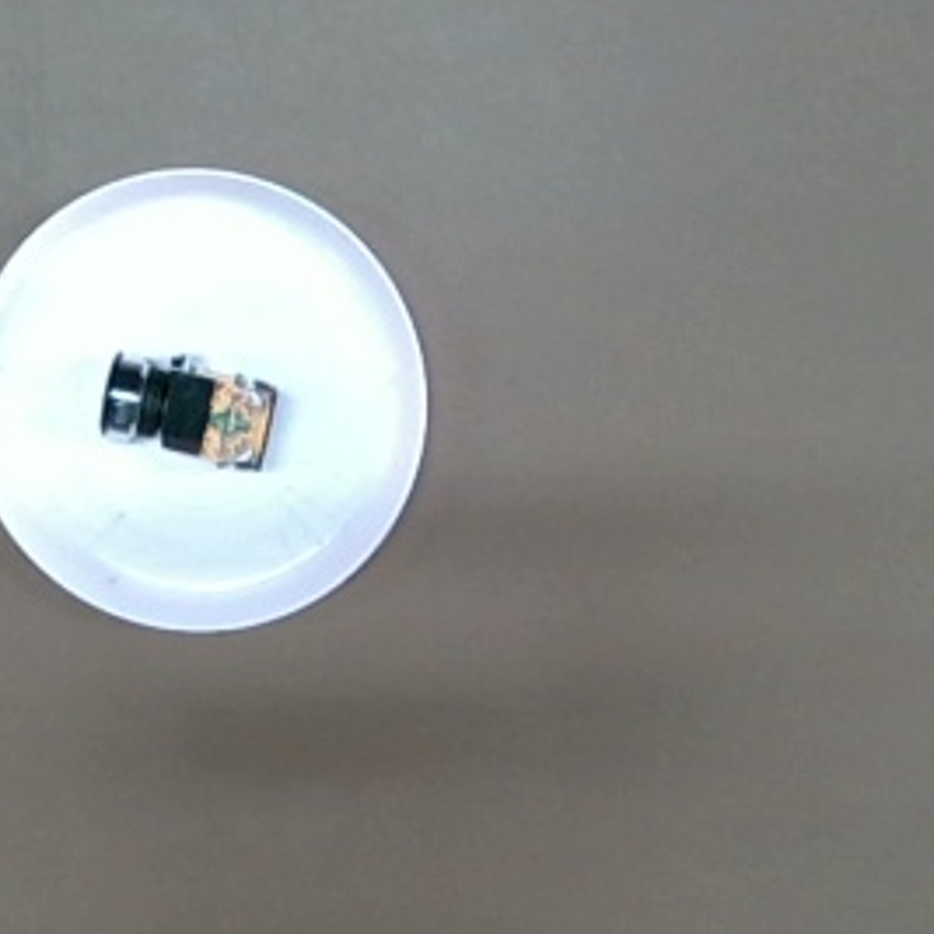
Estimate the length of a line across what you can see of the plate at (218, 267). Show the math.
Real size ~ 18.6 cm
Edges: (195, 169), (195, 631)
Size in pixels = 631 - 169 = 462 px
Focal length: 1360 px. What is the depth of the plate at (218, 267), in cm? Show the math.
Distance from the camera = focal length * real size / size in pixels = 1360 * 18.6 / 462 = 54.8 cm
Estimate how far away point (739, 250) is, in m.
0.544
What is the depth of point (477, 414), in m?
0.561
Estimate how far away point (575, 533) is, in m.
0.571
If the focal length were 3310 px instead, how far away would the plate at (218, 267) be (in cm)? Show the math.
Distance from the camera = focal length * real size / size in pixels = 3310 * 18.6 / 462 = 133.3 cm
